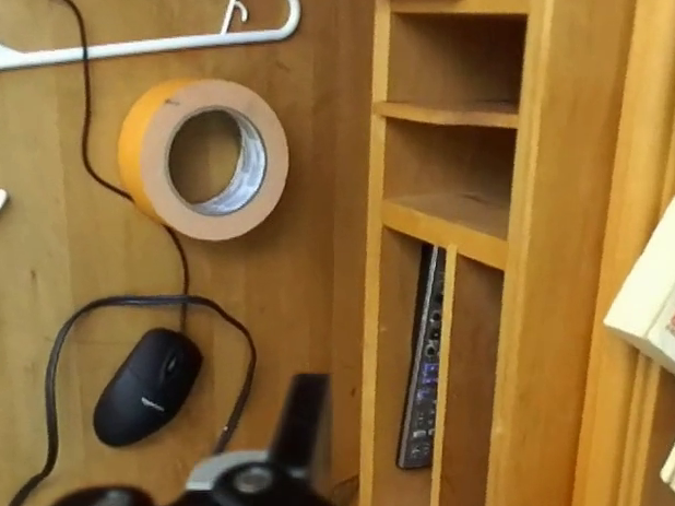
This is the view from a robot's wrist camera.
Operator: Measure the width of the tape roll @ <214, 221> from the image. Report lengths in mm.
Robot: Around 124 mm across.
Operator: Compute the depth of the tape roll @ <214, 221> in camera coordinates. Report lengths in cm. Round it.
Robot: 61 cm or so.
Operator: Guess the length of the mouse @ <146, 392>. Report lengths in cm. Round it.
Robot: I'd put the mouse @ <146, 392> at 11 cm.
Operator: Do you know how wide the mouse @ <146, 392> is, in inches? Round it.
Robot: I'd estimate 2 in.
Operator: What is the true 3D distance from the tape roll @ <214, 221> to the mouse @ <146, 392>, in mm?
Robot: Roughly 148 mm in a straight line.
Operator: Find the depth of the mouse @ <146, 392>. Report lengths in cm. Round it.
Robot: The camera is 64 cm from the mouse @ <146, 392>.
